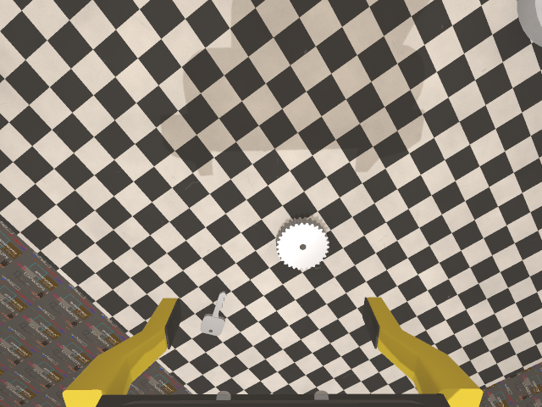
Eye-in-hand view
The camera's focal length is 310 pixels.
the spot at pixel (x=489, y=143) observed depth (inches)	11.0
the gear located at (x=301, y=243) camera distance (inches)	11.5
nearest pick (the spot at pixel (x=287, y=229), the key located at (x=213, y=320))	spot at pixel (x=287, y=229)
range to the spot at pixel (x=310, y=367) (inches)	14.3
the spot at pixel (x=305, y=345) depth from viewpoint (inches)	13.9
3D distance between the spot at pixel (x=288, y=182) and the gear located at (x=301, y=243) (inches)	2.3
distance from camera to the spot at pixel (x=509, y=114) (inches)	10.6
